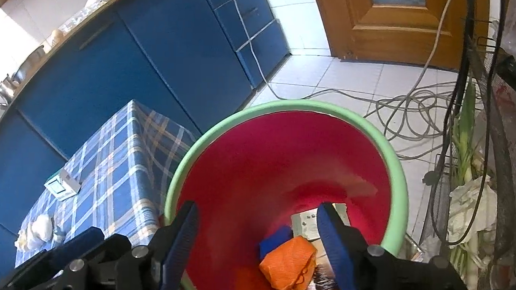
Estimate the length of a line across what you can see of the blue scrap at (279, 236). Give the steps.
Real span ≈ 7.1 cm
Edges: (258, 251), (291, 228)
Span in the image = sqrt((291 - 258)^2 + (251 - 228)^2) = 40 px
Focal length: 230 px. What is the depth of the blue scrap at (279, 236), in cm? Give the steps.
Distance = focal length * real span / span in the image = 230 * 7.1 / 40 = 40.8 cm
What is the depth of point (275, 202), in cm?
40.0
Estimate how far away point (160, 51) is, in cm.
77.9
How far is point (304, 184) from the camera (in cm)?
38.4
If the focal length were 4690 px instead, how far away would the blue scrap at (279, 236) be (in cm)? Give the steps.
Distance = focal length * real span / span in the image = 4690 * 7.1 / 40 = 832.5 cm
